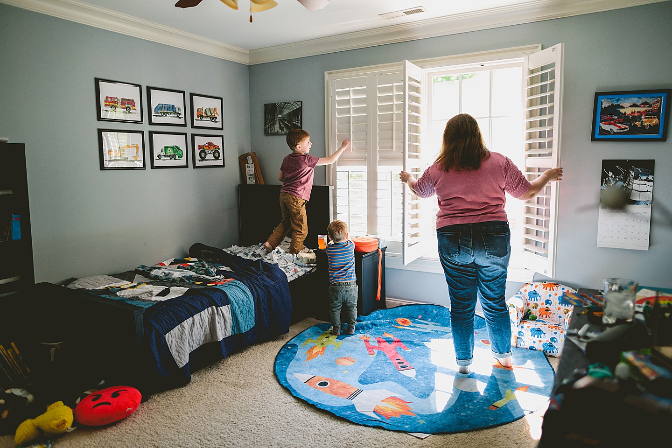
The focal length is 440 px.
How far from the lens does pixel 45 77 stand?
10.3ft

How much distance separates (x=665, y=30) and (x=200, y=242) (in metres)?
4.09

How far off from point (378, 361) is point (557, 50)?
7.71 feet

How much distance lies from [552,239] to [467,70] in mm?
1592

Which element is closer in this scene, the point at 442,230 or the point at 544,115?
the point at 442,230

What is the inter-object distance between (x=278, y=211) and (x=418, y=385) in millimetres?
2351

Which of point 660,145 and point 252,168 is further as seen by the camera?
point 252,168

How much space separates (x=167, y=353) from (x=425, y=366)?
5.32ft

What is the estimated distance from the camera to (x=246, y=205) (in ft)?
15.3

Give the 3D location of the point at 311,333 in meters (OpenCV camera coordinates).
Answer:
(-0.19, 0.86, 3.46)

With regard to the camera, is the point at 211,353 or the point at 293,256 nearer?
the point at 211,353

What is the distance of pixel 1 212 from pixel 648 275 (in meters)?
4.34

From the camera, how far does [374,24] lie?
375cm

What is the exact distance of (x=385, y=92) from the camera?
3.97m

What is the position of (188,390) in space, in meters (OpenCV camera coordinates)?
(-0.89, 1.01, 2.66)

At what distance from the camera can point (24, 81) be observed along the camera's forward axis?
303cm

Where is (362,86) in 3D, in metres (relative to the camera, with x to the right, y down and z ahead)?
(0.25, -1.27, 4.06)

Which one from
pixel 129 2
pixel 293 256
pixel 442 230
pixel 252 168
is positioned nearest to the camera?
pixel 442 230

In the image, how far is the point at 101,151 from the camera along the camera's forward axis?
3.47 metres

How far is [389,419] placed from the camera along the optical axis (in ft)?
7.57

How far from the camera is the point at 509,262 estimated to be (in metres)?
3.59

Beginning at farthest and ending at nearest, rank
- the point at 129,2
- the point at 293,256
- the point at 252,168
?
the point at 252,168
the point at 293,256
the point at 129,2

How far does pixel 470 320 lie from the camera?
8.82ft
